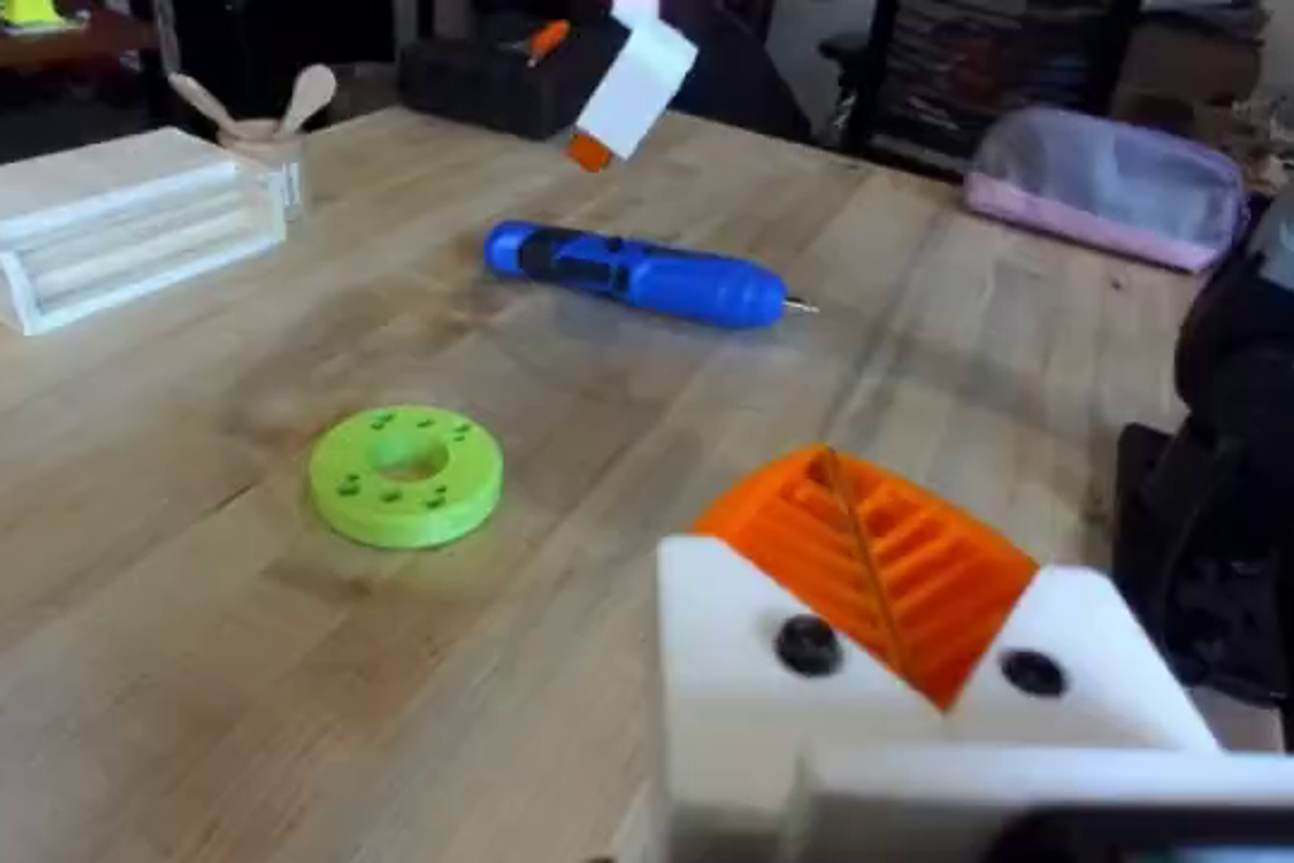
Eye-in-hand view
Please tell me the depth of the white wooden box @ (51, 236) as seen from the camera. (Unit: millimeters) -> 497 millimeters
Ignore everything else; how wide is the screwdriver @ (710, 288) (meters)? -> 0.042 meters
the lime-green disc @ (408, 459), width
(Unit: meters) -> 0.087 meters
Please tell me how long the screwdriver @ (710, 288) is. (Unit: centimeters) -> 23.7 centimeters
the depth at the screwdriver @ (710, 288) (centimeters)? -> 56.2 centimeters
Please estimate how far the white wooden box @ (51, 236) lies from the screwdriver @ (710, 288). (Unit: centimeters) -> 38.9 centimeters
